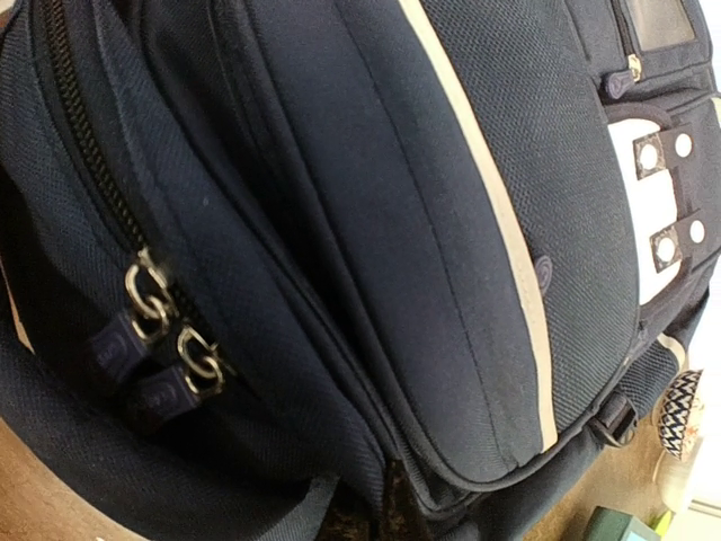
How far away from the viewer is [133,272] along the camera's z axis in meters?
0.092

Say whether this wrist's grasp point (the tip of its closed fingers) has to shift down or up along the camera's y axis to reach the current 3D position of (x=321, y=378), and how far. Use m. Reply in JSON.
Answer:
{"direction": "up", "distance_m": 0.028}

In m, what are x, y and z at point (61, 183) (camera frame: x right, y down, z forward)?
(-0.095, -0.030, 0.087)

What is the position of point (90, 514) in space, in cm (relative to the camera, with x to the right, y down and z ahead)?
(-10.6, 8.8, 9.8)

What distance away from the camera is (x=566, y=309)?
14.6 centimetres

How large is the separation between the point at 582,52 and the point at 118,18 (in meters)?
0.182

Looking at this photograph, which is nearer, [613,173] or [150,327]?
[150,327]

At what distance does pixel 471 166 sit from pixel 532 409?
3.99 inches

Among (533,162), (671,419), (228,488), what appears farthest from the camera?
(671,419)

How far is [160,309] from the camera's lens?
95mm

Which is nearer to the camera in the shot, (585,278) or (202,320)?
(202,320)

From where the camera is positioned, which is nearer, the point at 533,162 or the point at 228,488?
the point at 228,488

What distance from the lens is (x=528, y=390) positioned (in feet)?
0.458

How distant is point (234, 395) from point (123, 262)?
52 mm

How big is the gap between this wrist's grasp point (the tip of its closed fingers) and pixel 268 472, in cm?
4.0

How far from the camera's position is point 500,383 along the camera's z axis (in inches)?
5.12

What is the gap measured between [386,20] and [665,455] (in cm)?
60.4

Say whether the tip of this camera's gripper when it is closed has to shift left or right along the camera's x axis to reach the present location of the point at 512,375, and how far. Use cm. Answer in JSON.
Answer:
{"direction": "right", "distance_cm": 5.2}

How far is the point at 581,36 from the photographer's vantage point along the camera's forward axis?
13.4 centimetres

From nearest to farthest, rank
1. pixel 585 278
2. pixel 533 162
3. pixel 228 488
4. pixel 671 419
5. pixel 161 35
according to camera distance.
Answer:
pixel 161 35, pixel 228 488, pixel 533 162, pixel 585 278, pixel 671 419

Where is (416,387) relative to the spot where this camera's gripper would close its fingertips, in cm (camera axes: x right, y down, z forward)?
(1.4, -2.0, 2.2)

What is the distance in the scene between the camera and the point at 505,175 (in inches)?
4.83

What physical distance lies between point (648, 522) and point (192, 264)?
74.1cm

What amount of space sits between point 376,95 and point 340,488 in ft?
0.337

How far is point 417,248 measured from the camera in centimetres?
10.9

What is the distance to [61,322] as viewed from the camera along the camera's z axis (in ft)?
0.312

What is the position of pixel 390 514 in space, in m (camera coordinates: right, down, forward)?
(0.004, 0.048, 0.068)
